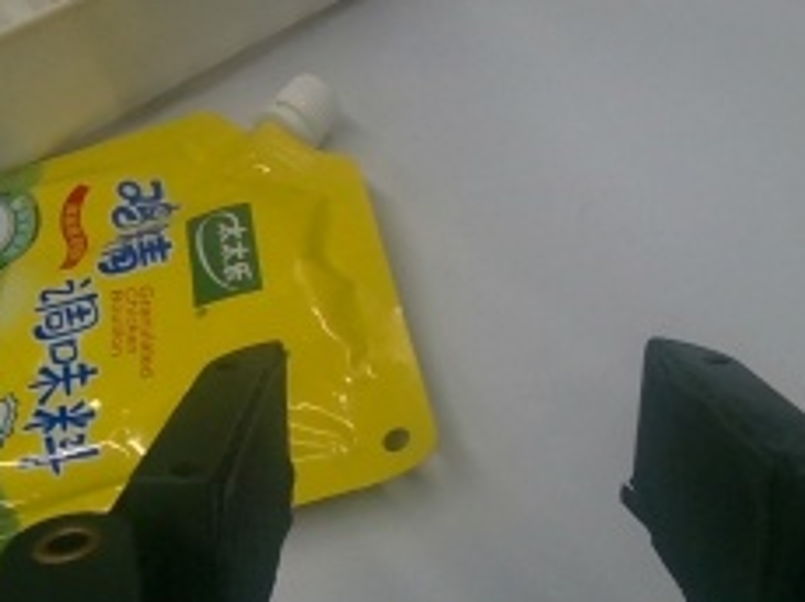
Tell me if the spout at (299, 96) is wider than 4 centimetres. No.
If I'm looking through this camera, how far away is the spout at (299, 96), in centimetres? Looks like 24.1 centimetres.
